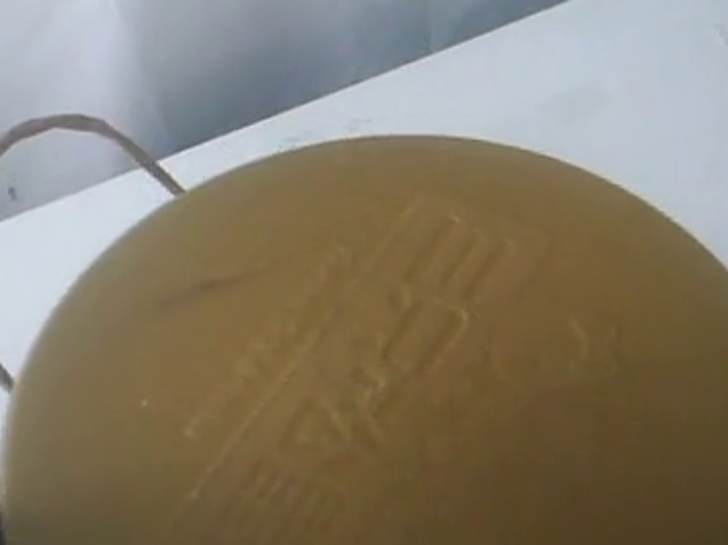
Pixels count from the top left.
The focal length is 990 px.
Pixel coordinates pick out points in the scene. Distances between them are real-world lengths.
The Euclidean distance from the spot at (726, 193) to the spot at (361, 537) measures 60.8 centimeters.
Along the camera's viewing axis, the spot at (601, 7) is 76.9 centimeters out.
Looking through the camera, the spot at (726, 193) is about 64.5 centimeters away.
From where the picture was taken, the spot at (337, 282) is about 10.7 centimeters away.
In the depth comparison of the spot at (361, 537) and the spot at (526, 35), the closer one is the spot at (361, 537).
Measured point to point, the spot at (98, 479) and the spot at (526, 35) are 70.1 centimeters apart.
In this image, the depth of the spot at (98, 479) is roughly 9.4 centimeters.
